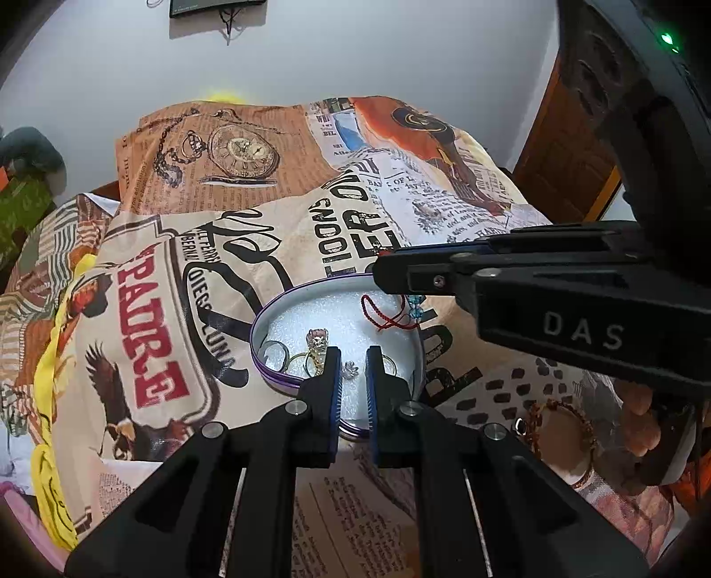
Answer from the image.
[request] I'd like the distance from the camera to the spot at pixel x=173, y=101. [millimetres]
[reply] 777 mm
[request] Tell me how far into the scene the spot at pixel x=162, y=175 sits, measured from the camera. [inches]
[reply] 11.8 in
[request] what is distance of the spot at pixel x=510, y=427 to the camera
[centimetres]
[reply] 11.7 cm
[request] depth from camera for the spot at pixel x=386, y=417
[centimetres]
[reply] 7.8 cm
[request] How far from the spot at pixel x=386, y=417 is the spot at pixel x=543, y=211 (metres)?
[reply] 2.160 m
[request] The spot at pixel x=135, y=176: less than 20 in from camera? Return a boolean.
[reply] true
